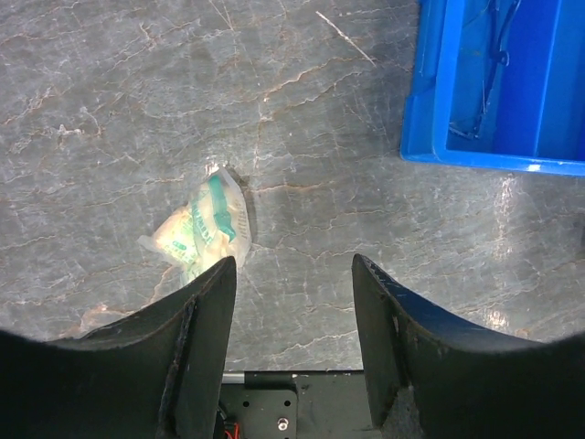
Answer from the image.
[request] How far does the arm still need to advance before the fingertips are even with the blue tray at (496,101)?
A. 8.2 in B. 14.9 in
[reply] A
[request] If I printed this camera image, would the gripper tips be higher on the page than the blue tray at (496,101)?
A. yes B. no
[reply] B
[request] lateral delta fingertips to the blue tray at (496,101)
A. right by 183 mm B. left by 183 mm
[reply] A
